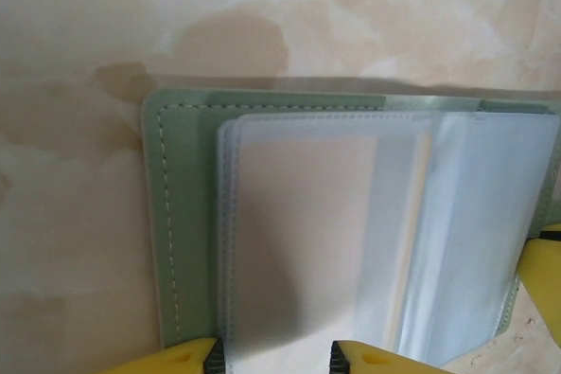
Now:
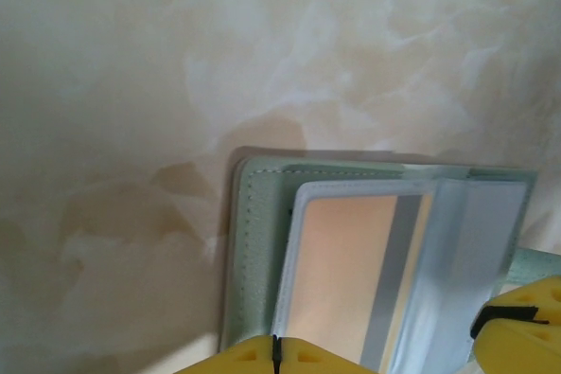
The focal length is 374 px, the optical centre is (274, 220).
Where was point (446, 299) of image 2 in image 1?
[473, 262]
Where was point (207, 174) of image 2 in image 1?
[162, 79]
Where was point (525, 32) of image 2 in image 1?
out of view
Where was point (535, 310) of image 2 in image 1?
moved
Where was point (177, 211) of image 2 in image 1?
[126, 123]
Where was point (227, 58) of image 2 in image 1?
out of view
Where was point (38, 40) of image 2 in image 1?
out of view
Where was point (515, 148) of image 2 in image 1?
[558, 84]
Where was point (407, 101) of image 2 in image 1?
[417, 10]
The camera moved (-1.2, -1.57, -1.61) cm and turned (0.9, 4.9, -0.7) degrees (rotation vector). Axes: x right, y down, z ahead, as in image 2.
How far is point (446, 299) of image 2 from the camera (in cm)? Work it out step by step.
Same point in image 1: (473, 262)
Lens distortion: small
Without the rotation = (473, 262) rotated by (-0.9, -4.9, 0.7) degrees = (433, 268)
Disparity in y = 268 − 299 = -31 px
Pixels from centre = 268 − 220 = 48 px
Depth = (focal length × move down − pixels from centre × move ahead) ÷ disparity = (374 × (-1.57) − 48 × (-1.61)) ÷ (-31) = (-587.18 − (-77.28)) ÷ (-31) = -509.9 ÷ (-31) = 16.4 cm
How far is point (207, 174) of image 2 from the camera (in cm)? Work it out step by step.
Same point in image 1: (162, 79)
Lens distortion: small
Without the rotation = (162, 79) rotated by (-0.9, -4.9, 0.7) degrees = (129, 80)
Disparity in y = 80 − 174 = -94 px
Pixels from centre = 80 − 220 = -140 px
Depth = (focal length × move down − pixels from centre × move ahead) ÷ disparity = (374 × (-1.57) − (-140) × (-1.61)) ÷ (-94) = (-587.18 − 225.4) ÷ (-94) = -812.58 ÷ (-94) = 8.6 cm
